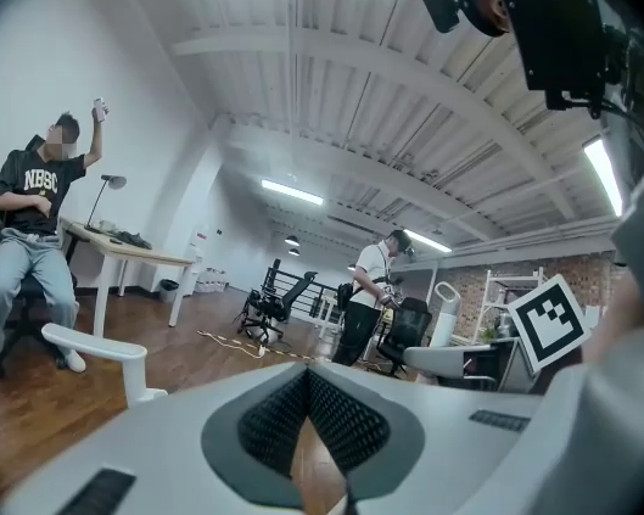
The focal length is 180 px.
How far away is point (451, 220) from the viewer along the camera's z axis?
14.294 feet

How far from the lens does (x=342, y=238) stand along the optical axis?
8406mm

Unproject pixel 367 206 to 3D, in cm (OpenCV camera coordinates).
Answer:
(161.0, -183.5, 640.4)

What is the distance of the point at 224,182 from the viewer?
212.75 inches

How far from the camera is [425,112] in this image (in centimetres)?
242.7

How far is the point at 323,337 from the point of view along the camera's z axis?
512.7cm

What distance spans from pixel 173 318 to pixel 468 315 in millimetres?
7729

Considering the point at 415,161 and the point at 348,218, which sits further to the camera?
the point at 348,218

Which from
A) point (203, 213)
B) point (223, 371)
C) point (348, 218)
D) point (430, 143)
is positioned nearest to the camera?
point (223, 371)

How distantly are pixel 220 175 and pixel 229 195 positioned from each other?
998 mm

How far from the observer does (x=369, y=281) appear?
2.155m

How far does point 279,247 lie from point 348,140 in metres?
5.771

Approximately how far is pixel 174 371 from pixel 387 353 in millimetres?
3160

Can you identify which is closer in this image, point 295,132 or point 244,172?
point 295,132

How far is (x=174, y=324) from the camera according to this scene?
2.427m

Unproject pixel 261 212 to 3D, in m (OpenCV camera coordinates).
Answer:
(-2.993, -2.257, 8.708)

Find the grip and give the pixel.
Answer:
[90,347]

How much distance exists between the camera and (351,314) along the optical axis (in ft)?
7.310
